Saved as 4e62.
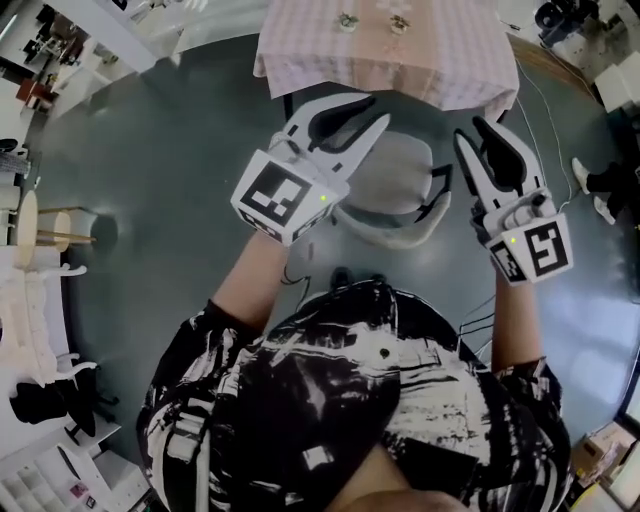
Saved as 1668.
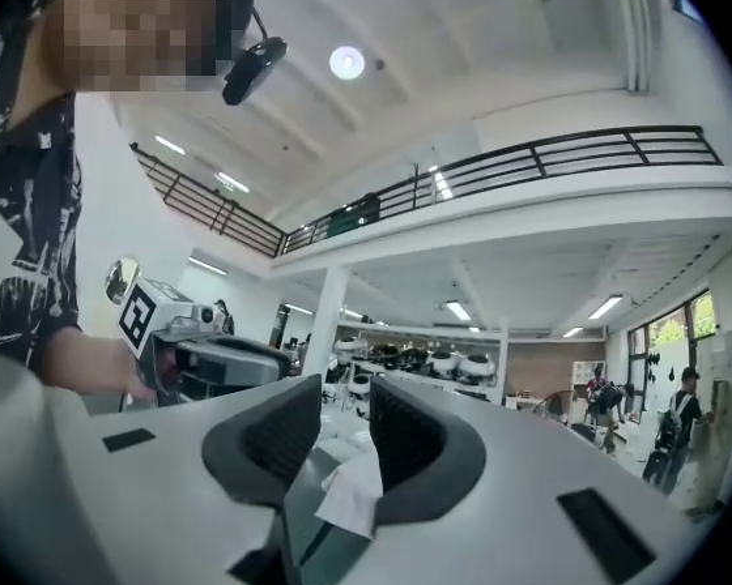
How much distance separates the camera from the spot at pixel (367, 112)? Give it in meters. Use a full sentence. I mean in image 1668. The image puts the spot at pixel (367, 112) at a depth of 3.9 metres.
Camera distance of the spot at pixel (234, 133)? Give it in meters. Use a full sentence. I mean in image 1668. The camera depth at the spot at pixel (234, 133) is 4.1 metres.
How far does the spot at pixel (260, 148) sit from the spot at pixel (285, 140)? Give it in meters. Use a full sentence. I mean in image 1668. The segment joining the spot at pixel (285, 140) and the spot at pixel (260, 148) has a length of 1.0 metres.
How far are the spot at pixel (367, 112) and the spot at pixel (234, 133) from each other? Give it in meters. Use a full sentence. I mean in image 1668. The spot at pixel (367, 112) and the spot at pixel (234, 133) sit about 4.0 metres from each other.
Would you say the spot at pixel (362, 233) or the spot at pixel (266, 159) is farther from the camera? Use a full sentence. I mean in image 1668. Ranking the spot at pixel (362, 233) and the spot at pixel (266, 159) by depth, the farther comes out as the spot at pixel (266, 159).
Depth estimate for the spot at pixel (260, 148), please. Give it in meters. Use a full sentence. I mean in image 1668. The range from the camera to the spot at pixel (260, 148) is 4.7 metres.
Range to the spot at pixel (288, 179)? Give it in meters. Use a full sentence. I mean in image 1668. From where the picture was taken, the spot at pixel (288, 179) is about 5.9 metres away.
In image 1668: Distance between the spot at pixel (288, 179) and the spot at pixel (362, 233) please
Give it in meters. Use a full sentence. The straight-line distance between the spot at pixel (288, 179) and the spot at pixel (362, 233) is 5.3 metres.
